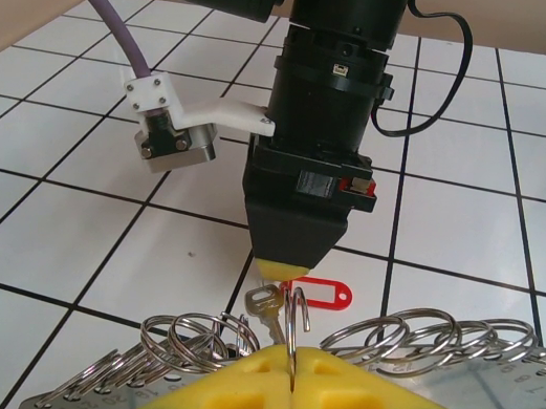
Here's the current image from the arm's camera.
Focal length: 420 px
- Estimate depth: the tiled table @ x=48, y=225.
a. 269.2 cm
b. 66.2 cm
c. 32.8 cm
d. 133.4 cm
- c
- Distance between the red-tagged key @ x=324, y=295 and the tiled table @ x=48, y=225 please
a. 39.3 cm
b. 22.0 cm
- b
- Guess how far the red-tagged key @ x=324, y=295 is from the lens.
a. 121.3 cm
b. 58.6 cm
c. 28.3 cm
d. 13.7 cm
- c
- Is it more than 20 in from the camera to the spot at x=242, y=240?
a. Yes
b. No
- b
